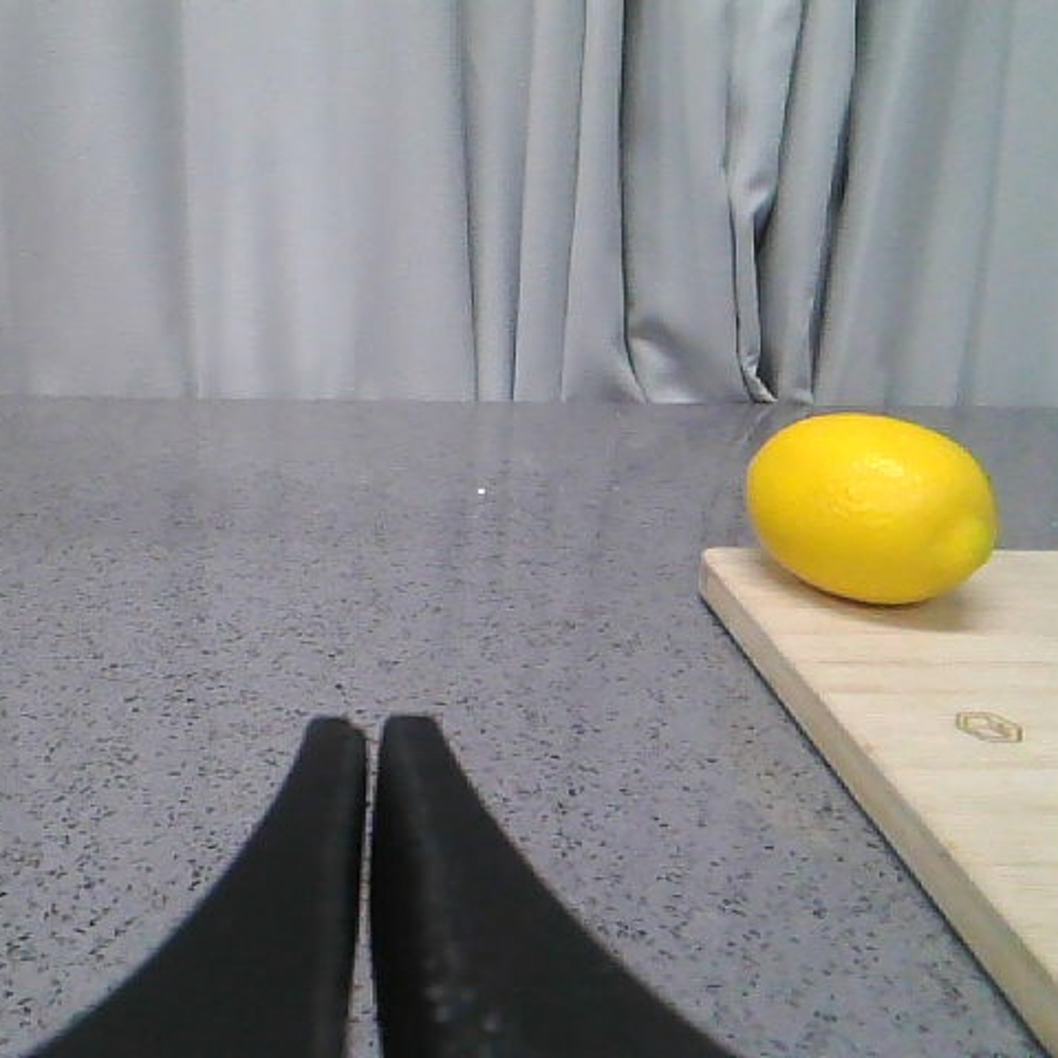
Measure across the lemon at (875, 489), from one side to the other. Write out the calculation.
Physical size ≈ 6.6 cm
Edge pixels: (849, 595), (893, 418)
Size in the image = √((893 − 849)² + (595 − 418)²) = 182 px
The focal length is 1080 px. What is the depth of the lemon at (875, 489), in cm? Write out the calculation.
Depth = focal length × physical size / size in the image = 1080 × 6.6 / 182 = 39.2 cm
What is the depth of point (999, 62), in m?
0.731
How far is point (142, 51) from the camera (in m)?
0.694
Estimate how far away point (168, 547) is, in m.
0.490
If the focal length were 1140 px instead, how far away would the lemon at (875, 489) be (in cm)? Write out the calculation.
Depth = focal length × physical size / size in the image = 1140 × 6.6 / 182 = 41.3 cm
